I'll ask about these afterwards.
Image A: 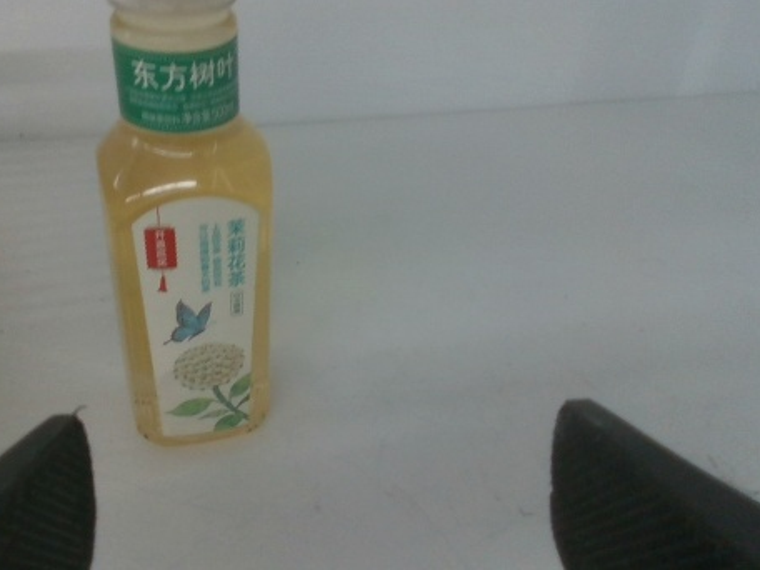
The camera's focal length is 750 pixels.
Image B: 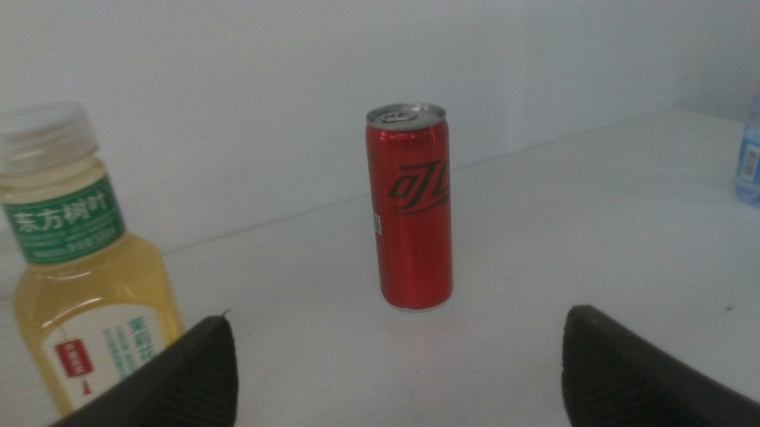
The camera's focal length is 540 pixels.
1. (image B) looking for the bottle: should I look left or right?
left
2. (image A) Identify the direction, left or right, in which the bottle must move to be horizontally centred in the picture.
right
